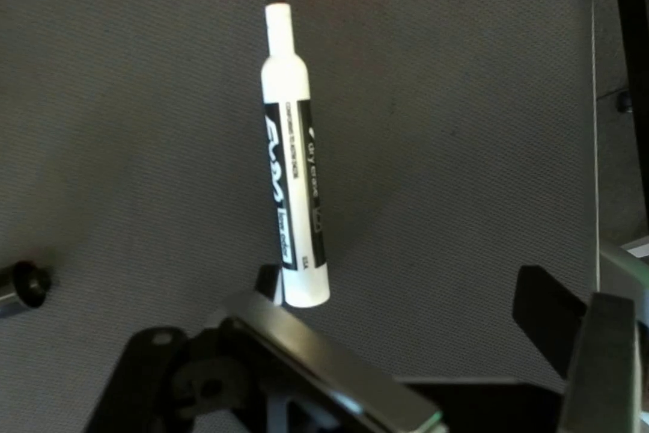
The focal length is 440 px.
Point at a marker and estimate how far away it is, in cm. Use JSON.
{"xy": [296, 181], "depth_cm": 16.2}
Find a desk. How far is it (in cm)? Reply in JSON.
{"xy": [128, 151], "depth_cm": 16.7}
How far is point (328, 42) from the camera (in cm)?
16.9
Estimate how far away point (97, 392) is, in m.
0.19
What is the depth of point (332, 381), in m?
0.08
